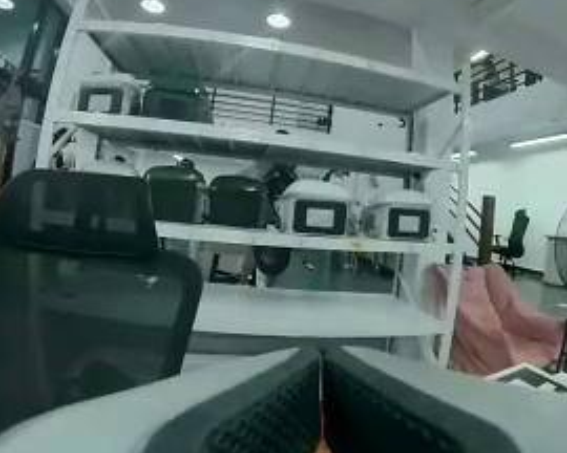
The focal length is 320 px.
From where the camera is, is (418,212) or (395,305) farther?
(395,305)

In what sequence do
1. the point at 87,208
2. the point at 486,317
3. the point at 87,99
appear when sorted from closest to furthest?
1. the point at 87,208
2. the point at 87,99
3. the point at 486,317

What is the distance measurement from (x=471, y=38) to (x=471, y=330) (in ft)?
7.275

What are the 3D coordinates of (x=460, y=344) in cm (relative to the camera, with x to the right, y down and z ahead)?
(100.4, 70.8, 162.5)

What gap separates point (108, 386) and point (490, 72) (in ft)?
21.552

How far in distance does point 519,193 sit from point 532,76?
211.8 cm

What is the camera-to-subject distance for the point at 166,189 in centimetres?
140.0

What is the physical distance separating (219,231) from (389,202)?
0.790 metres

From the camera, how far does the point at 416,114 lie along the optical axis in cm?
197.6

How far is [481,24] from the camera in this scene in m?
1.941

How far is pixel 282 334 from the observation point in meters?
1.339

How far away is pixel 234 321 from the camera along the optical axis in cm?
139.6

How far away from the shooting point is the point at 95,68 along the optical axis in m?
6.196

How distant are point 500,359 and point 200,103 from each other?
1972 millimetres

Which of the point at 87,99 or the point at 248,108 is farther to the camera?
the point at 248,108

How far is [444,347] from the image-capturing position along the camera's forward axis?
148.9 centimetres

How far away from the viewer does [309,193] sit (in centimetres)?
134.8

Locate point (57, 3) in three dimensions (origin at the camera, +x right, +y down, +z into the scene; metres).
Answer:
(-4.491, -4.150, 4.641)

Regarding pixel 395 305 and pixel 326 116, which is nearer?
pixel 395 305

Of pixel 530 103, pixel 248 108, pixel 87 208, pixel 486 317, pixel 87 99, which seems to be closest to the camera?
pixel 87 208

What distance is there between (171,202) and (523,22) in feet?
10.125

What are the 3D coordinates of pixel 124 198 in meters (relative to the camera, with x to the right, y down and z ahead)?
(-0.322, -0.053, 0.617)

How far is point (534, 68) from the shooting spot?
86.05 inches
